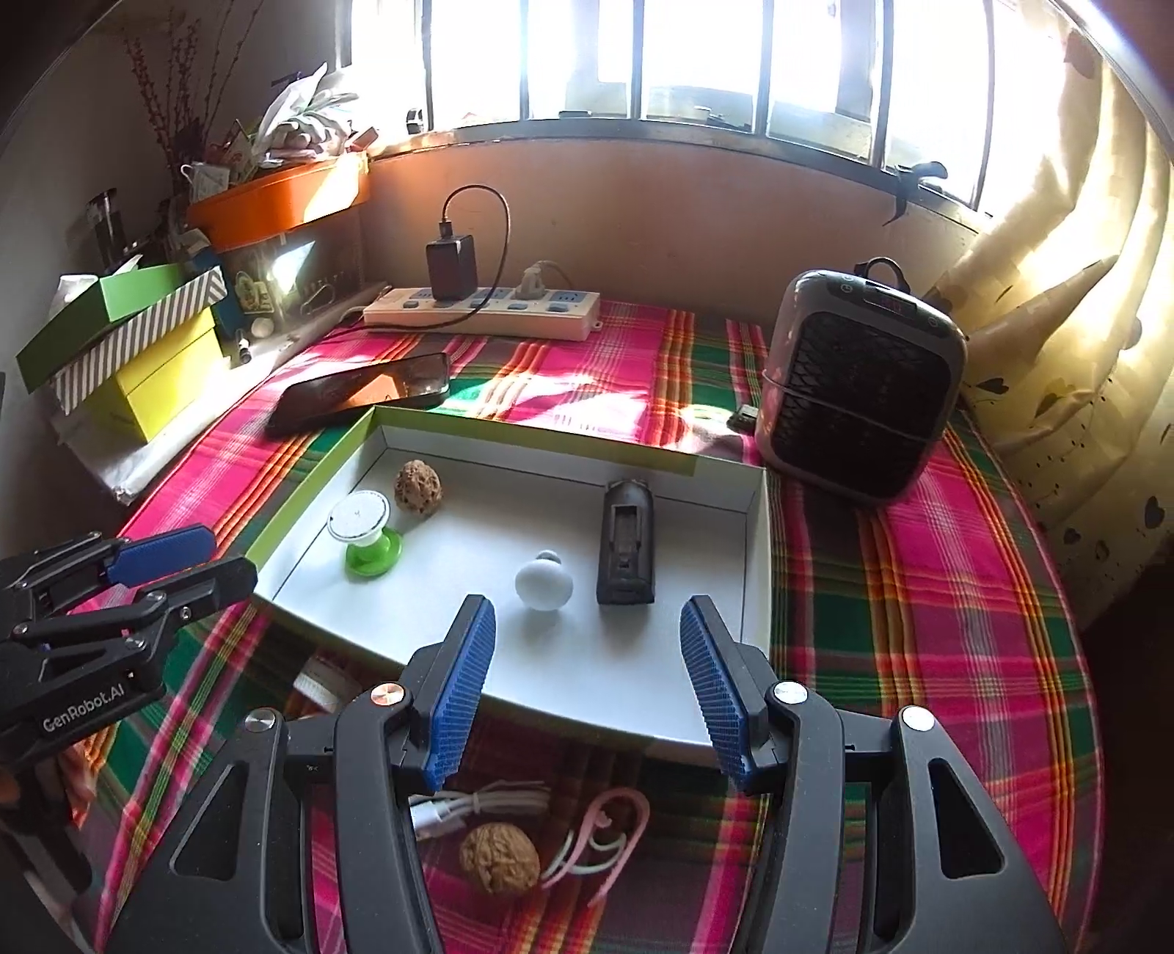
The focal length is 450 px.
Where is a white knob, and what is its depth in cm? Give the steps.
Location: (544, 584)
Opposite edges: (528, 563), (563, 606)
Size in pixels = sqrt((563 - 528)^2 + (606 - 563)^2) = 55 px
Physical size: about 2.5 cm
Depth = focal length * physical size / size in pixels = 450 * 2.5 / 55 = 20.5 cm
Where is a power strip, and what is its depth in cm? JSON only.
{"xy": [557, 318], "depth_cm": 39.4}
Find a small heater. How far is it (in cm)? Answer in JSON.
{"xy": [859, 382], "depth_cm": 20.7}
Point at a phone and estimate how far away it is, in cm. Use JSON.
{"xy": [360, 397], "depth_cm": 32.0}
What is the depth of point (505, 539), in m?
0.233
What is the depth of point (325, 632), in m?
0.156
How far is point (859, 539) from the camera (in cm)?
23.7
